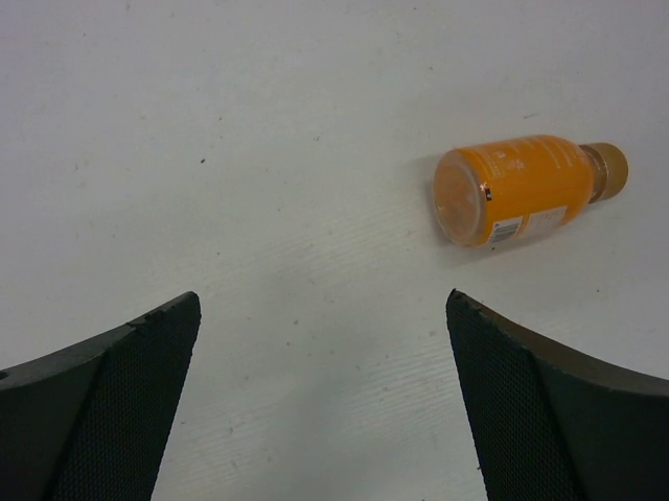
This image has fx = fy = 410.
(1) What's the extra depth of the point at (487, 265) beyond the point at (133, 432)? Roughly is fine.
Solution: About 0.18 m.
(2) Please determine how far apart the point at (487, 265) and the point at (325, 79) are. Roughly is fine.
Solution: About 0.18 m.
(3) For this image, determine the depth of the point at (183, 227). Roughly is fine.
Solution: About 0.29 m.
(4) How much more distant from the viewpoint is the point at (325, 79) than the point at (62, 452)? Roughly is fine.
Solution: About 0.22 m.
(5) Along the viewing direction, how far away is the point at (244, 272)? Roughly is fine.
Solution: About 0.29 m.
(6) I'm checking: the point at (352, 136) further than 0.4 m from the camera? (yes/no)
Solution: No.
